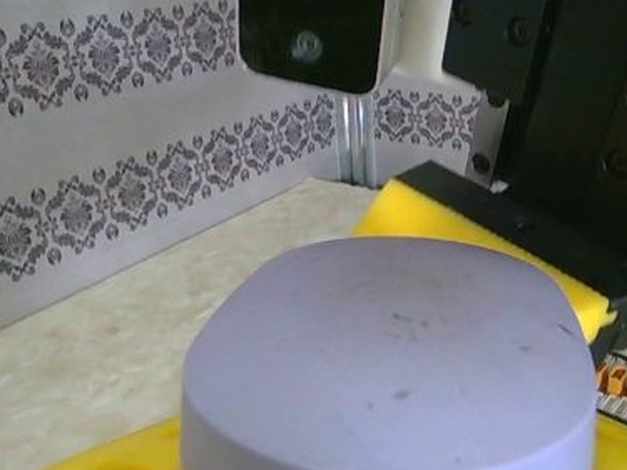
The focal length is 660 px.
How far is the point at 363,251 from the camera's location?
78 mm

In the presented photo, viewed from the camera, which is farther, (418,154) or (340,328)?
(418,154)

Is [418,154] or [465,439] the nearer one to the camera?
[465,439]

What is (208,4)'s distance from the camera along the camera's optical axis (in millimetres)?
680

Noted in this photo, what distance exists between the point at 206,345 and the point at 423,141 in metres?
0.81

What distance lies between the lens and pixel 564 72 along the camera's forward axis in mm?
137

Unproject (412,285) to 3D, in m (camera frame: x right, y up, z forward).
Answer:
(0.010, -0.005, 0.069)

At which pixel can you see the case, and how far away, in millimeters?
[395, 422], 51 millimeters

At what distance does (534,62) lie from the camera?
0.458 ft

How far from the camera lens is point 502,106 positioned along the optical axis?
0.16 meters

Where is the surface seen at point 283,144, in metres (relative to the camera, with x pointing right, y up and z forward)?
(-0.035, 0.111, 0.811)

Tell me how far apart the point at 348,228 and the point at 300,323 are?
2.127ft

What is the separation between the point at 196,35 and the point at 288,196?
0.740 feet

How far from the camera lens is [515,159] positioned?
16.8 centimetres

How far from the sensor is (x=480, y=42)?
14.7 centimetres

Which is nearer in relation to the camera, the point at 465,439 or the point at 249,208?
the point at 465,439

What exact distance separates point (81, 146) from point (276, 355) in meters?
0.59

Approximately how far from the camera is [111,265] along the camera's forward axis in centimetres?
65.3
